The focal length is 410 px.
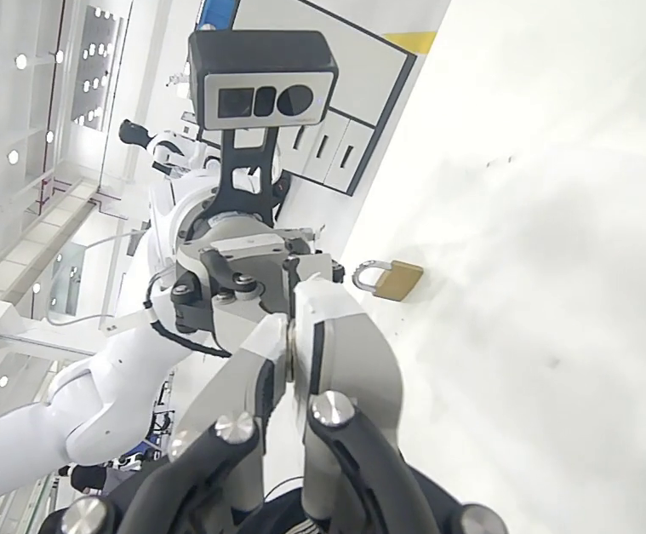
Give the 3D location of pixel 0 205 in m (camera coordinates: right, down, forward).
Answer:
(-4.156, -0.858, 4.807)

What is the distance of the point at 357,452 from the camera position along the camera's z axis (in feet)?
0.259

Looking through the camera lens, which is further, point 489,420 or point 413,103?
point 413,103

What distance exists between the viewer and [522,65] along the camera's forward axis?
1.182 feet

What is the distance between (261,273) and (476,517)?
0.523ft

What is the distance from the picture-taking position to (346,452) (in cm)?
8.0

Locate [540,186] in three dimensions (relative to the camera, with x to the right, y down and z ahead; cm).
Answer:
(14.9, -5.5, 30.7)

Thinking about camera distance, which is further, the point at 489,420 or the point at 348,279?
the point at 348,279

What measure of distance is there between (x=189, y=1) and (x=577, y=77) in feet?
22.519

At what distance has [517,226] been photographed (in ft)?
1.031

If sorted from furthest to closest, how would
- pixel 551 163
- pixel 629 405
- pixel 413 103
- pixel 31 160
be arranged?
1. pixel 31 160
2. pixel 413 103
3. pixel 551 163
4. pixel 629 405

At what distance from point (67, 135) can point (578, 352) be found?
6974mm

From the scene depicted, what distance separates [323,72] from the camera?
0.202 metres

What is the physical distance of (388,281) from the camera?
0.408 metres

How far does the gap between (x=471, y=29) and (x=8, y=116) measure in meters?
6.089

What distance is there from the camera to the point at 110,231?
233.15 inches

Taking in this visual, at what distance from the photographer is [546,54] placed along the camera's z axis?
1.105 ft
